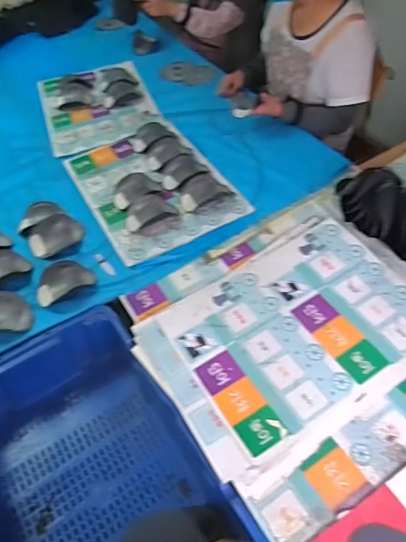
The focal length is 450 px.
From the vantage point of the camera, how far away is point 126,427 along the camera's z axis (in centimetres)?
108.7

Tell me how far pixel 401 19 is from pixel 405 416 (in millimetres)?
2131

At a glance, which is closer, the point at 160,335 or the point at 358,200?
the point at 160,335

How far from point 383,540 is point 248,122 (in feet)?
4.187

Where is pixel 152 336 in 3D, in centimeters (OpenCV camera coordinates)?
(-11.5, 15.0, 103.1)

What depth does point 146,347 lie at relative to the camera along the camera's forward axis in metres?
1.022

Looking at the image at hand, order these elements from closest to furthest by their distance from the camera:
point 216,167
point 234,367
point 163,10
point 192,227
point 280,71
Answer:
1. point 234,367
2. point 192,227
3. point 216,167
4. point 280,71
5. point 163,10

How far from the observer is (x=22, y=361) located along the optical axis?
1.060m

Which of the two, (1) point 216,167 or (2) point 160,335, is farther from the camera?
(1) point 216,167

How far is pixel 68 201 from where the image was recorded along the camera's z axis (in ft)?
4.405

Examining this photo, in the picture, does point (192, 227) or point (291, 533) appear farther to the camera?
point (192, 227)

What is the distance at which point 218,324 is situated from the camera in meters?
1.040

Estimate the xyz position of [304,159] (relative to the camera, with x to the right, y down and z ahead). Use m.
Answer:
(0.319, -0.350, 1.411)

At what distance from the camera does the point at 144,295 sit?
1122 millimetres

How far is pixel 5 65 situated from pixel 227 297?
1.687m

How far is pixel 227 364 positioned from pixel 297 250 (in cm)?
36.4

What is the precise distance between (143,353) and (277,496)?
1.297ft

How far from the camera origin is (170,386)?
963mm

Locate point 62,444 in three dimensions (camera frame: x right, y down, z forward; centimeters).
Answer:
(-33.2, 40.8, 106.6)

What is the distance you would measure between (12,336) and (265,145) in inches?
38.49

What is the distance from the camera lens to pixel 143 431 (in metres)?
1.078

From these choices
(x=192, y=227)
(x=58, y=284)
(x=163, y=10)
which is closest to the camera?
(x=58, y=284)

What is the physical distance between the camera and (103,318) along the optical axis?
1108mm
